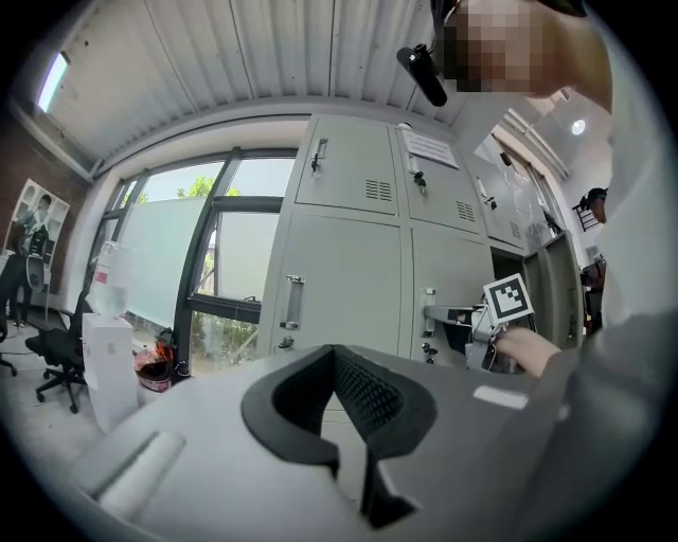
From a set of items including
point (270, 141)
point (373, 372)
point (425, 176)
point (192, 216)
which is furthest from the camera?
point (270, 141)

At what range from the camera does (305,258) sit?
33.7cm

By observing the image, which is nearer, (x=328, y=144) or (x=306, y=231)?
(x=306, y=231)

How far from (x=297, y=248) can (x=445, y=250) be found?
0.37 meters

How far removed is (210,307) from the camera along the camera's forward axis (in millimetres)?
927

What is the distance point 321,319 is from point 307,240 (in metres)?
0.17

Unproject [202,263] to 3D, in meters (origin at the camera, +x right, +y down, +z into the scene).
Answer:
(-1.093, -0.049, 1.080)

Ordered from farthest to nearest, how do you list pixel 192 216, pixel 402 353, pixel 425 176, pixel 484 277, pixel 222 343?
1. pixel 192 216
2. pixel 222 343
3. pixel 425 176
4. pixel 484 277
5. pixel 402 353

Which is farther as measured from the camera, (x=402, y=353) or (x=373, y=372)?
(x=402, y=353)

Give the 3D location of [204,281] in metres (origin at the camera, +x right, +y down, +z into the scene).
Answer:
(-1.094, 0.099, 1.103)

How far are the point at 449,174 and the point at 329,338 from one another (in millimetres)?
636

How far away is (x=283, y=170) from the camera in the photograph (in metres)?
1.35

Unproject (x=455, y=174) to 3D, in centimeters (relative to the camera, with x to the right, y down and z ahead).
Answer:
(42.0, -34.0, 44.6)

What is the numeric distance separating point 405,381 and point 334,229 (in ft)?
1.09

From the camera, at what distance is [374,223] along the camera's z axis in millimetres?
368

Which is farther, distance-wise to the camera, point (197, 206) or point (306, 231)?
point (197, 206)

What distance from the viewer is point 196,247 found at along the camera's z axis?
40.28 inches

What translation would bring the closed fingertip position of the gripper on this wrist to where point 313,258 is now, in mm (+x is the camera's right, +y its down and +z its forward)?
(-60, -75, 228)

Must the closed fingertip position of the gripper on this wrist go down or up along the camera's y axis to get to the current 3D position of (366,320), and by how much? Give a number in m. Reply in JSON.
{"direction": "down", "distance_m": 0.051}

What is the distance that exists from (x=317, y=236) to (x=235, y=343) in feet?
3.85

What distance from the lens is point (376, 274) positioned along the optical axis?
1.113 feet

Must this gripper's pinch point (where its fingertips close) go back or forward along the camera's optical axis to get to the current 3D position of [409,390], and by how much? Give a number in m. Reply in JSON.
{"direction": "back", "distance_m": 0.055}

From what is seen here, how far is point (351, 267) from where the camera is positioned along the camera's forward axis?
339mm

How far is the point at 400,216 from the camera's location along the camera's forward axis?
1.243 ft

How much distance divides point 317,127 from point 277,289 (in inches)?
21.78

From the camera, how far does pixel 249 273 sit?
45.06 inches

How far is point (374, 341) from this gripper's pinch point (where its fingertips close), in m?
0.23
